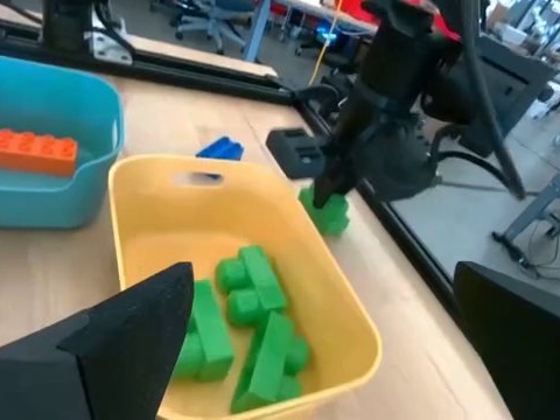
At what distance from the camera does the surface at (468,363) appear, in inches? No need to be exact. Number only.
13
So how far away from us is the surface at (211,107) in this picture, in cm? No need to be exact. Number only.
56
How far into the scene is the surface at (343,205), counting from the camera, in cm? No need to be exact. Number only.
40
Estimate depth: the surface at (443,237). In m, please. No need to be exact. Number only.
2.22
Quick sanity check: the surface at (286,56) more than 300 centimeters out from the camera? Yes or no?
yes
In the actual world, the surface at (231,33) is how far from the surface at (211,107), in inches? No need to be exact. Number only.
127
